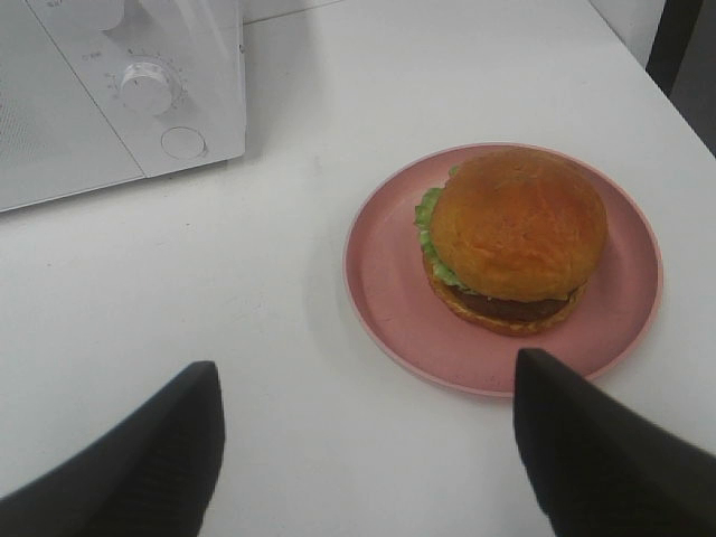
[request] From where this photo was taken, how far away is the burger at (517, 237)?
[reply] 31.0 cm
[request] 28 cm: is the pink plate at (392, 303) farther than that from the camera?
[reply] yes
[request] Need depth of point (119, 195) from the camera.
[reply] 51.4 cm
[request] How distant is the pink plate at (392, 303) from the burger at (517, 237)?
[reply] 12.3 cm
[request] Please tell me the depth of point (555, 88) as seen from the camera.
[reply] 52.7 cm
